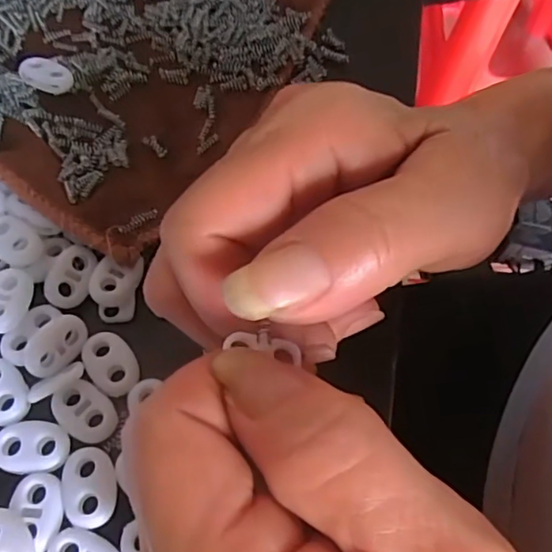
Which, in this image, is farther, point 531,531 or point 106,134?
point 531,531

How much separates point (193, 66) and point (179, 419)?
0.612 feet

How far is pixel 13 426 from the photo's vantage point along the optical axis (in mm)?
172

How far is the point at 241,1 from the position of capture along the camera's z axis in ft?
0.89

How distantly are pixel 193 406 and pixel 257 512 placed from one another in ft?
0.08

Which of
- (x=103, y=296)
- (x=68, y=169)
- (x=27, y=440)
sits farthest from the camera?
(x=68, y=169)

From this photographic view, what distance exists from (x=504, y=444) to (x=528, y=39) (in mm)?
1370

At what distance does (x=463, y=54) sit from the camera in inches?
40.07

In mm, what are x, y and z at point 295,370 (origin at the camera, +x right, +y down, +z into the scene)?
(4, 20, 122)

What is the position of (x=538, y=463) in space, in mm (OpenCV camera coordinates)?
(127, 91, 287)

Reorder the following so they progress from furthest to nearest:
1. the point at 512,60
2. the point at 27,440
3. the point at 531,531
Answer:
the point at 512,60 → the point at 531,531 → the point at 27,440

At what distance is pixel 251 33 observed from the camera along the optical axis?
0.26 meters

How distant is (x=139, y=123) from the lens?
233 mm

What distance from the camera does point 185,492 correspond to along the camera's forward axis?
10.0 cm

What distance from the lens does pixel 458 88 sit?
1068 millimetres

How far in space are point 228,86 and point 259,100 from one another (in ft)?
0.05

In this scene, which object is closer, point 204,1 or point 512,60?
point 204,1

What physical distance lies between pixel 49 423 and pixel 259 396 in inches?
3.63

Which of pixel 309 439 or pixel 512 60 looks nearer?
pixel 309 439

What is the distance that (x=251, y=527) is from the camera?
0.324 feet

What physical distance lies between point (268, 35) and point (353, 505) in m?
0.22

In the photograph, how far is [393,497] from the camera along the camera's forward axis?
0.10 m

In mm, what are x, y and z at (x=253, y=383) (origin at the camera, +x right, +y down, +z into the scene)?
(-5, 22, 117)
